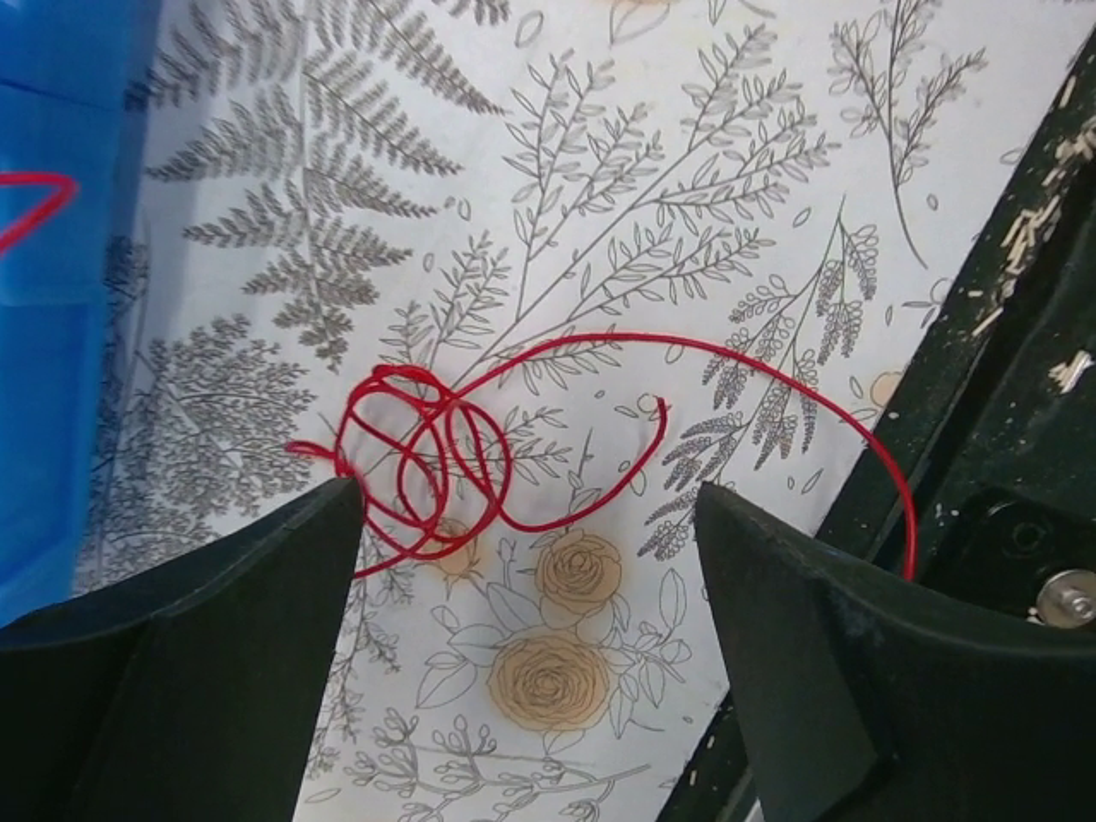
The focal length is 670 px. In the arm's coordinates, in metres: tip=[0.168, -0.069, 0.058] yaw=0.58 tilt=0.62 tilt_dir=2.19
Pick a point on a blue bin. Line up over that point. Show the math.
Blue bin: pixel (62, 47)
Where the gripper would land: (535, 439)
Offset right in the image: about -0.091 m
Offset up in the image: about 0.092 m
Image right, in the arm's axes = (cos(yaw), sin(yaw)) = (cos(0.58), sin(0.58)) = (0.836, 0.548)
Image up, in the arm's axes = (-sin(yaw), cos(yaw)) = (-0.548, 0.836)
Move = offset right * image right + offset up * image up = -0.091 * (0.836, 0.548) + 0.092 * (-0.548, 0.836) = (-0.126, 0.027) m
Target = tip + move = (0.168, -0.069) + (-0.126, 0.027) = (0.042, -0.042) m
Distance to move = sqrt((-0.126)^2 + 0.027^2) = 0.129 m
Lined up to begin with (within 0.02 m)? 0.129 >= 0.02, so no
